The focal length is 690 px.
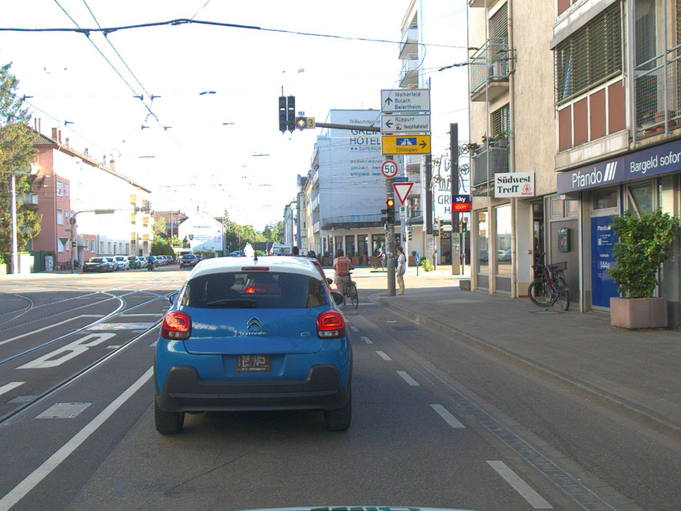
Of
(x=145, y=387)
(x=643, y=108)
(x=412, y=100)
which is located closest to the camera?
(x=145, y=387)

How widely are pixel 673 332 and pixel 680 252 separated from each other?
1.41 metres

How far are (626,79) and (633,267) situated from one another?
308 cm

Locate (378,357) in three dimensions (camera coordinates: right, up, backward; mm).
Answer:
(572, -1469, -10364)

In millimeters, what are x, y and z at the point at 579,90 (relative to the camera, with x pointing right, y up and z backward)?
(4756, 3135, -13771)

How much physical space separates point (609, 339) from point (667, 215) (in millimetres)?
2353

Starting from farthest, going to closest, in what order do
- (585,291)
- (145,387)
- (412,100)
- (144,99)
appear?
(412,100) > (144,99) > (585,291) > (145,387)

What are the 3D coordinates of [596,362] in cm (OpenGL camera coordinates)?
(321, -128, -869)

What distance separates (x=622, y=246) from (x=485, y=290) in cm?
1066

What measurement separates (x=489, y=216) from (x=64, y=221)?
2350 inches

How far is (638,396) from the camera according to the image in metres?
6.79

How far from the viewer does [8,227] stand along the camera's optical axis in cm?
6149

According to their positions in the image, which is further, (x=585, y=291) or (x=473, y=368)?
(x=585, y=291)

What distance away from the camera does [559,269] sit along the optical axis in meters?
15.4

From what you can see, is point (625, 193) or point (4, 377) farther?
point (625, 193)

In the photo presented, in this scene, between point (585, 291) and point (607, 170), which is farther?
point (585, 291)

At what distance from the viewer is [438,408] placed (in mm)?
6931

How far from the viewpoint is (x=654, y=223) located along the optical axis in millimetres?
11520

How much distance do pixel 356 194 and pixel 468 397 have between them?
6704 centimetres

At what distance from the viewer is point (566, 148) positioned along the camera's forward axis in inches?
569

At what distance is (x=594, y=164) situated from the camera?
44.0 feet

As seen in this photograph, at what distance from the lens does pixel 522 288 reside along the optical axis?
19.0 meters

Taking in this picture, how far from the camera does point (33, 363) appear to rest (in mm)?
9645
